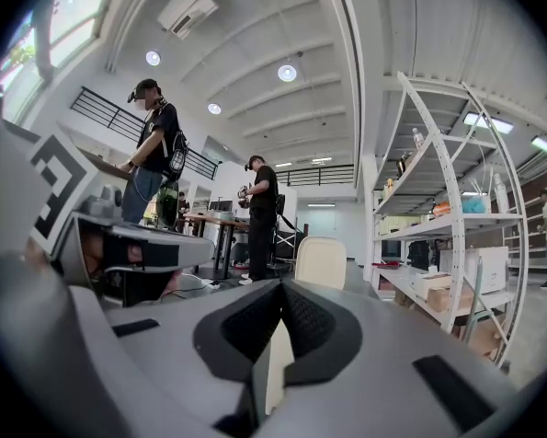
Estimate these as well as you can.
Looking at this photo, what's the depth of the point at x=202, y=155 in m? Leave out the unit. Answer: 5.3
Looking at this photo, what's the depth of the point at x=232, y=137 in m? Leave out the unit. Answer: 5.9
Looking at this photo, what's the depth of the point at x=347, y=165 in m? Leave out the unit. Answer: 4.2
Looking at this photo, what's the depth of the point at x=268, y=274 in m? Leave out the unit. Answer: 2.1
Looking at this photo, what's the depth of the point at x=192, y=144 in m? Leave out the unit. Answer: 4.8
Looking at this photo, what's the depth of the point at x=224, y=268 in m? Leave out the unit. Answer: 1.7
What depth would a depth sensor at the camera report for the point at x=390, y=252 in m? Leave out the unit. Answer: 4.8
